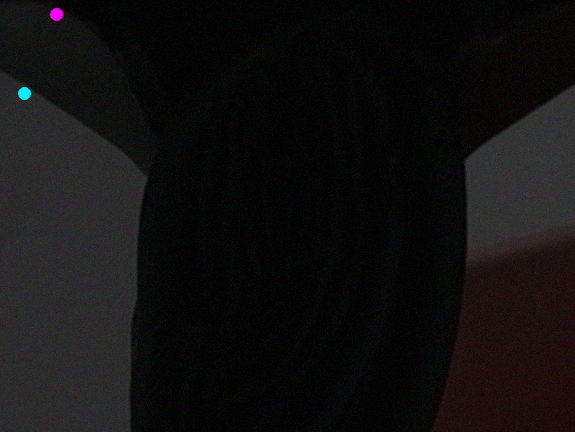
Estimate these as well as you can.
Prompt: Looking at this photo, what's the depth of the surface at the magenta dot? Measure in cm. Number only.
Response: 6.2

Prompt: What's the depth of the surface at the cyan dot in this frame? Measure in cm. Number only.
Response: 53.6

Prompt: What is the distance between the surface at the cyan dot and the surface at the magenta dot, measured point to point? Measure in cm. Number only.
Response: 50.0

